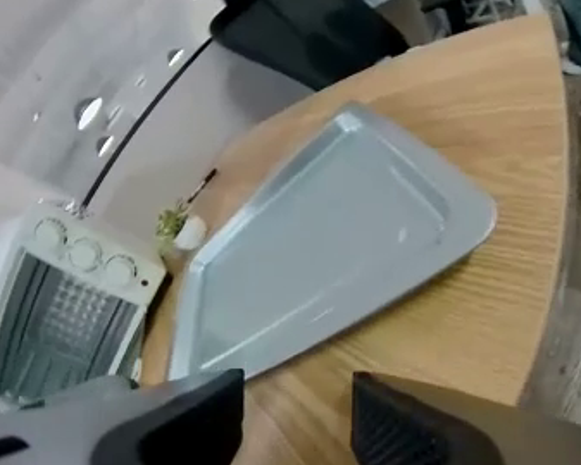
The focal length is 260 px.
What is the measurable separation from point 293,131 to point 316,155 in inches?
5.28

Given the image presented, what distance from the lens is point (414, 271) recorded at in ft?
0.406

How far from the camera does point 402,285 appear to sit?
0.122m

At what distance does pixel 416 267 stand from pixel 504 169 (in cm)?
7.7

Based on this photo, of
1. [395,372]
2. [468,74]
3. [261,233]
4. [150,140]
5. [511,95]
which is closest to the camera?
[395,372]

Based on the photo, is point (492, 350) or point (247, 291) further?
point (247, 291)

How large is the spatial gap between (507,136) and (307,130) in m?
0.266

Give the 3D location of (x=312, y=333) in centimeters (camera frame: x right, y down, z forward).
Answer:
(1.3, 5.9, 14.4)

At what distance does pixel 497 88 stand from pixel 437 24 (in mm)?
2144

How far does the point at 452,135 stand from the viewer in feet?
0.518

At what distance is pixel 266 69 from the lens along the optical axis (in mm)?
819

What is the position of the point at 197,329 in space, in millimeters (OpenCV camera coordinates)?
(-108, 111, 278)

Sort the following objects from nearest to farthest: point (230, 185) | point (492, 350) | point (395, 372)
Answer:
point (492, 350), point (395, 372), point (230, 185)

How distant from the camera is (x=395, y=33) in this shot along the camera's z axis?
2.312 feet

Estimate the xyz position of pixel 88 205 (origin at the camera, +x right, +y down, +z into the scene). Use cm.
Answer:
(-53.1, -7.6, 59.0)

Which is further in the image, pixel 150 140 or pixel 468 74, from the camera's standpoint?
pixel 150 140

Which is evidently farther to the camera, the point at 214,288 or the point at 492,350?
the point at 214,288

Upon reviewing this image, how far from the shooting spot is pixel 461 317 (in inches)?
4.01

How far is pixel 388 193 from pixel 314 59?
0.674 metres

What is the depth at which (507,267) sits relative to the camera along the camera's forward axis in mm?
96

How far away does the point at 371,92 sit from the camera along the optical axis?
27.7cm

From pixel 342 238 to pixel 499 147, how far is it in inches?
4.41

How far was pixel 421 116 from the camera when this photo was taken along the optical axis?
192 mm
